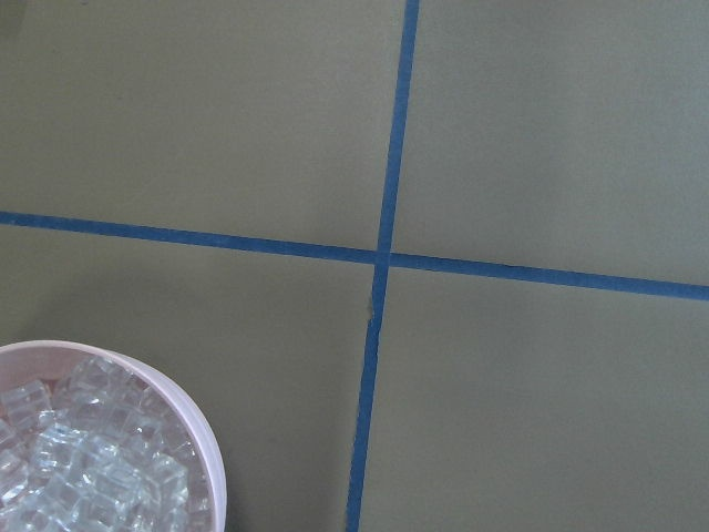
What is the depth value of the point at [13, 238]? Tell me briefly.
39.9 centimetres, roughly.
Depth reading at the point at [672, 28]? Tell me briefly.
37.5 centimetres.
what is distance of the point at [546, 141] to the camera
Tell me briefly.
37.4 centimetres.
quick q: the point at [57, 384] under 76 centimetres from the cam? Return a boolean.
true
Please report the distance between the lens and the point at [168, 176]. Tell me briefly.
Maybe 39.4 centimetres.
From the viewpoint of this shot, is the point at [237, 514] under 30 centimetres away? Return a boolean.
false
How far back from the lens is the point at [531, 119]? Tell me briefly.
Estimated at 37.7 centimetres.
